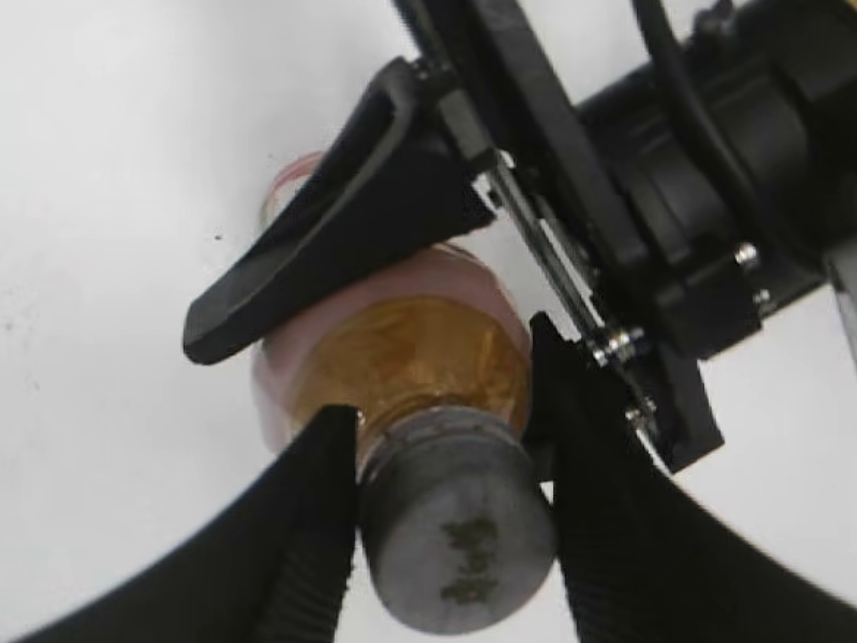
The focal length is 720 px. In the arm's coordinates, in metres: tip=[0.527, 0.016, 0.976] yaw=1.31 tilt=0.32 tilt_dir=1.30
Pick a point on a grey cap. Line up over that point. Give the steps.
Grey cap: pixel (458, 549)
Going straight down, the gripper lands at: (458, 460)
Error right in the image ≈ -0.007 m
Error up in the image ≈ -0.001 m
Image right, in the arm's axes = (cos(yaw), sin(yaw)) = (cos(1.31), sin(1.31)) = (0.258, 0.966)
Image up, in the arm's axes = (-sin(yaw), cos(yaw)) = (-0.966, 0.258)
Move = error right × image right + error up × image up = -0.007 × (0.258, 0.966) + (-0.001) × (-0.966, 0.258) = (-0.001, -0.007) m
Goal = tip + move = (0.527, 0.016) + (-0.001, -0.007) = (0.526, 0.009) m
Length of the move = √((-0.001)² + (-0.007)²) = 0.007 m
Lined up before the move (within 0.02 m)? 0.007 < 0.02, so yes
